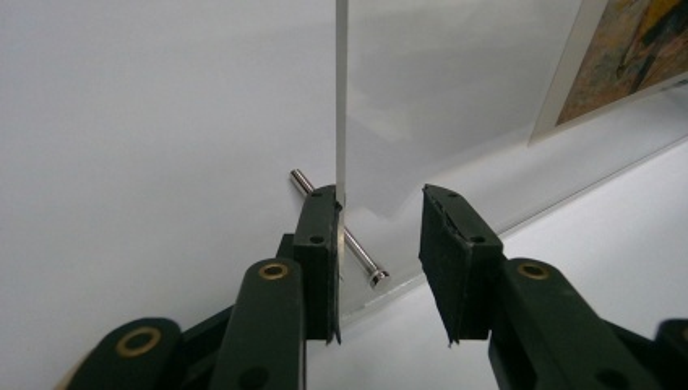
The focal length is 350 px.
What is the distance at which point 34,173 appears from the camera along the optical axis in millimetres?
142

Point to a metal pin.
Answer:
(362, 257)

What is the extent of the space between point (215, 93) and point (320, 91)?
0.057 meters

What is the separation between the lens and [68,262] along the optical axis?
0.409ft

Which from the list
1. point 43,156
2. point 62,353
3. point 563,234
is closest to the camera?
point 62,353

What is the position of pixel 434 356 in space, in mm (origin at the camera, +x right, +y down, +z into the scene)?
(33, 59, 127)

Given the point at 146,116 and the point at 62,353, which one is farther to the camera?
the point at 146,116

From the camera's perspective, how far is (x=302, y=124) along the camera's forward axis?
18.3 cm

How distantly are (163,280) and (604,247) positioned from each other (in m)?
0.199

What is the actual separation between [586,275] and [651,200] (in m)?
0.078

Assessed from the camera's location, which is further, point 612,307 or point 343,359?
point 612,307

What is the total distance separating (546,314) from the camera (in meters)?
0.062

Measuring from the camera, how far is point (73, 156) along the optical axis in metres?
0.149

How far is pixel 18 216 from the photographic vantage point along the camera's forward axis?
0.131m

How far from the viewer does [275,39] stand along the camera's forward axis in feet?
0.729

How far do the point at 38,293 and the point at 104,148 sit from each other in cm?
6.5

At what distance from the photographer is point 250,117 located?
0.588 ft

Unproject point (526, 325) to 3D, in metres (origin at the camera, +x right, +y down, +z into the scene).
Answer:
(0.034, 0.024, 0.063)
